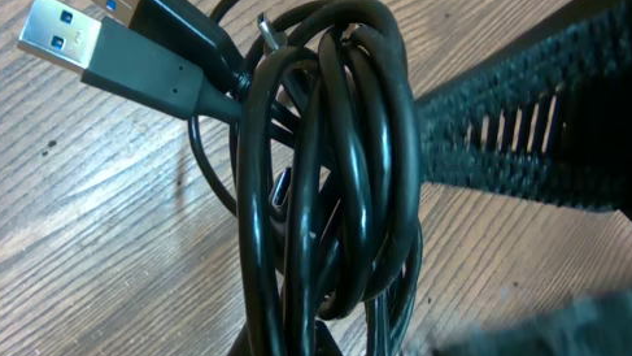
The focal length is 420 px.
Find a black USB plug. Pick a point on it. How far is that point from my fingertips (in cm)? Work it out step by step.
Where the fingertips would meet: at (290, 339), depth ≈ 9.5 cm
Black USB plug: at (147, 7), depth ≈ 9.5 cm
Ahead = object depth - fingertip depth = 9.5 - 9.5 = 0.0 cm
Right of the fingertips ≈ -3.2 cm
Down from the fingertips ≈ -7.5 cm
Straight-line distance = sqrt(ahead^2 + right^2 + down^2) = sqrt(0.0^2 + (-3.2)^2 + (-7.5)^2) = 8.2 cm
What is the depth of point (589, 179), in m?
0.12
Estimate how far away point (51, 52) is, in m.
0.08
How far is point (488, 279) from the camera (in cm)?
33.5
